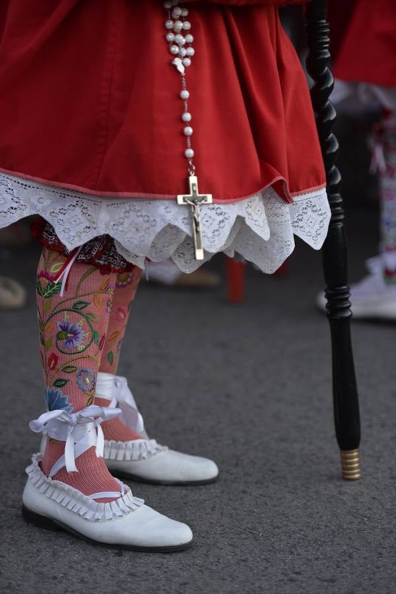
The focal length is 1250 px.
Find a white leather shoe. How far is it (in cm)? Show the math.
Pixel: (84, 508)
Opposite edges: (30, 426), (166, 552)
Size in pixels = √((166 - 30)² + (552 - 426)²) = 185 px
True size ≈ 27.0 cm
Depth = focal length × true size / size in pixels = 1250 × 27.0 / 185 = 182.4 cm
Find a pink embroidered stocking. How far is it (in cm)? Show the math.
Pixel: (74, 355)
Opposite edges: (64, 256), (84, 494)
Size in pixels = √((84 - 64)² + (494 - 256)²) = 239 px
True size ≈ 34.7 cm
Depth = focal length × true size / size in pixels = 1250 × 34.7 / 239 = 181.5 cm
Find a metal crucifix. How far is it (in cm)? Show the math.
Pixel: (196, 212)
Opposite edges: (192, 175), (199, 259)
Size in pixels = √((199 - 192)² + (259 - 175)²) = 84 px
True size ≈ 11.5 cm
Depth = focal length × true size / size in pixels = 1250 × 11.5 / 84 = 171.1 cm
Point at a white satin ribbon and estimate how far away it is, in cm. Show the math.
Pixel: (74, 432)
Opposite edges: (35, 432), (120, 413)
Size in pixels = √((120 - 35)² + (432 - 413)²) = 87 px
True size ≈ 12.7 cm
Depth = focal length × true size / size in pixels = 1250 × 12.7 / 87 = 182.5 cm
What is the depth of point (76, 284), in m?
1.80
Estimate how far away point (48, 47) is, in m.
1.75
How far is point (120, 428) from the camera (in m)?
2.06
